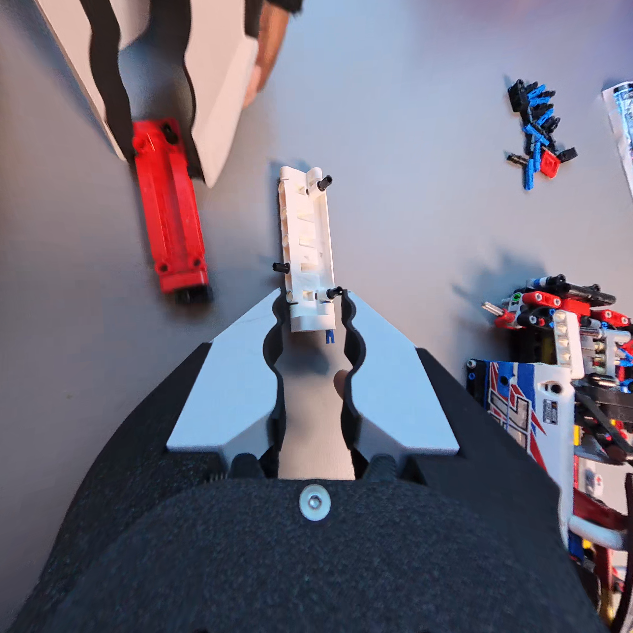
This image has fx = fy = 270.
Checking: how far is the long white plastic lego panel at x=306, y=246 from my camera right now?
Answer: approximately 6.1 in
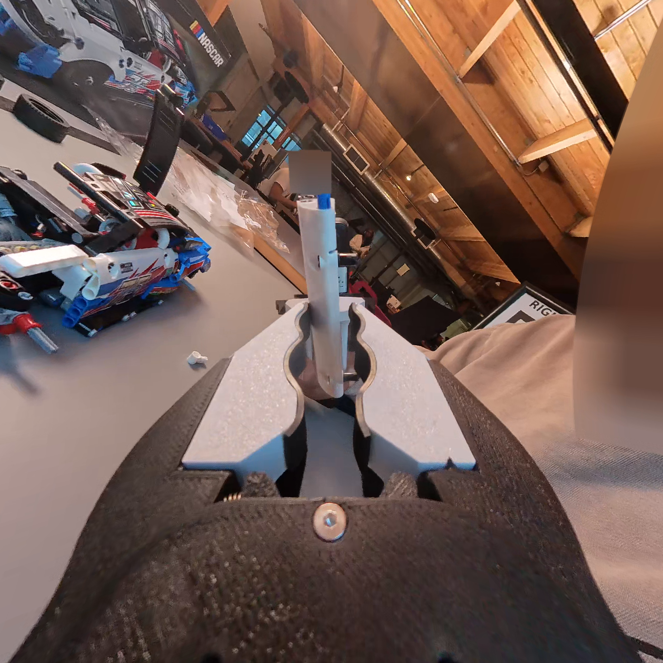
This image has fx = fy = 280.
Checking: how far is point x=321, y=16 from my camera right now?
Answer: approximately 131.3 in
